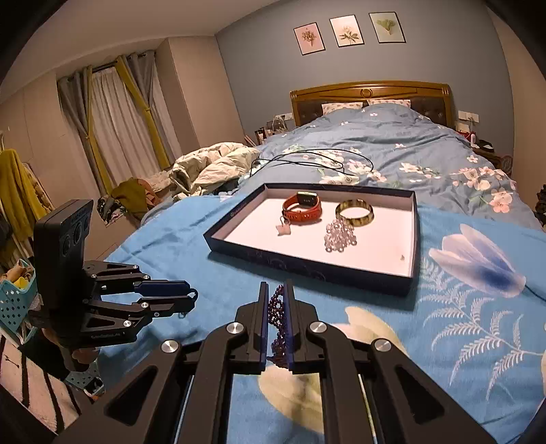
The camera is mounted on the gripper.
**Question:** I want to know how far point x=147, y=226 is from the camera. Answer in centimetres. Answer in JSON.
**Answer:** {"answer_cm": 50.2}

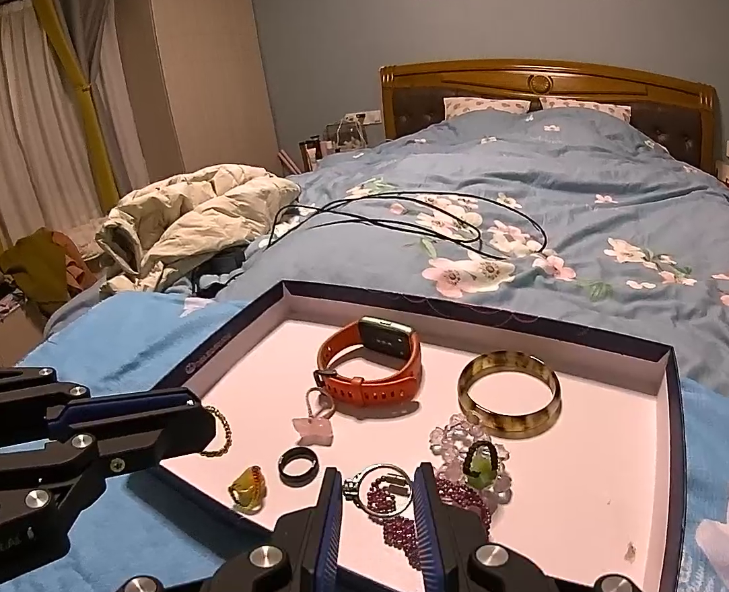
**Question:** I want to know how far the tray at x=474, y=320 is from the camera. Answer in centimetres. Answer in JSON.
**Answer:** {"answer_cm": 26.7}

